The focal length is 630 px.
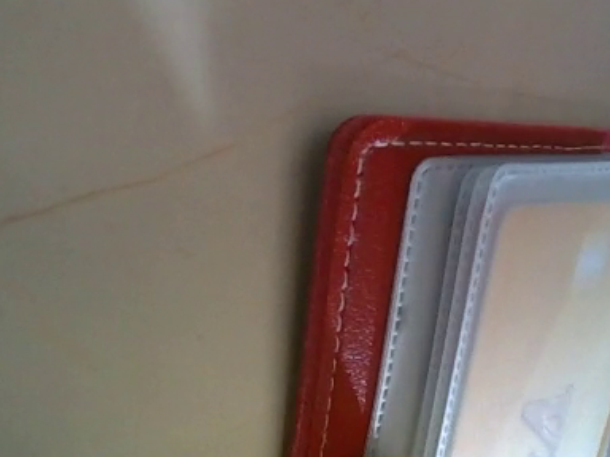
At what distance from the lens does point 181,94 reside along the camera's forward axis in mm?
65

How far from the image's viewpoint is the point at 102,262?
6.5cm

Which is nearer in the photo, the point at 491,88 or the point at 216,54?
the point at 216,54

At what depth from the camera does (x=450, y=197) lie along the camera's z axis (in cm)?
8.1

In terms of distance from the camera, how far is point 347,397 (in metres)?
0.082

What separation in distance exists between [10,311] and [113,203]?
14 millimetres

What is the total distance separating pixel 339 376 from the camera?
0.080 metres

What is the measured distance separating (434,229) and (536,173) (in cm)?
2.0

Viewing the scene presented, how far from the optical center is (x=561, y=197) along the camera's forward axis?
0.312 ft

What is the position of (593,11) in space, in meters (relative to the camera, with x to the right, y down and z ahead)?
(0.050, -0.038, 0.105)

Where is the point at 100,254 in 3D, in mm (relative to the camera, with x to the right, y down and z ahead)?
(-20, 3, 64)

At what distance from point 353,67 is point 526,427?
7.5 centimetres

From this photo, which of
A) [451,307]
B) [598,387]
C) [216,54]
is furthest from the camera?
[598,387]

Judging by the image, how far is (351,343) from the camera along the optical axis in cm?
7.9

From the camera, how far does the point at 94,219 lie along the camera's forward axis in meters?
0.063

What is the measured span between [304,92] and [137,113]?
2.0cm

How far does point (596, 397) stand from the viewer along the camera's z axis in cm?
12.6

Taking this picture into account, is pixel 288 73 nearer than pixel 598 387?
Yes

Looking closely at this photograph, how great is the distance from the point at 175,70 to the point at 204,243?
0.019 m

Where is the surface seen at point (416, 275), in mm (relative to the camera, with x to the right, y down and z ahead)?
(15, 6, 81)

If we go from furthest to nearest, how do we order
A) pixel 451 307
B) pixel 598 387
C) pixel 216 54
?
pixel 598 387 > pixel 451 307 > pixel 216 54
